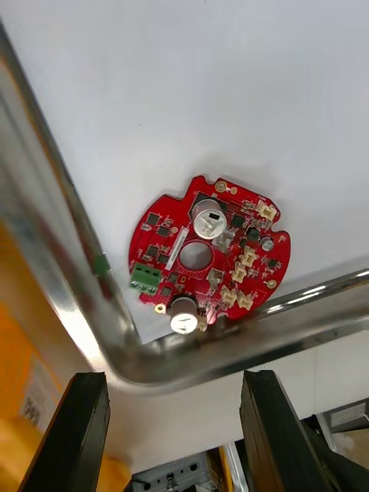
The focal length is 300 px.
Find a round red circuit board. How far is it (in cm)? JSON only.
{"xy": [207, 253], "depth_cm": 17.3}
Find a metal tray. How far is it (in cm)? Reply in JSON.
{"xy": [231, 361], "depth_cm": 18.7}
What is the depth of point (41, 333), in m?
0.185
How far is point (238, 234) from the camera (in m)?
0.165
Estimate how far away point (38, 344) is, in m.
0.189
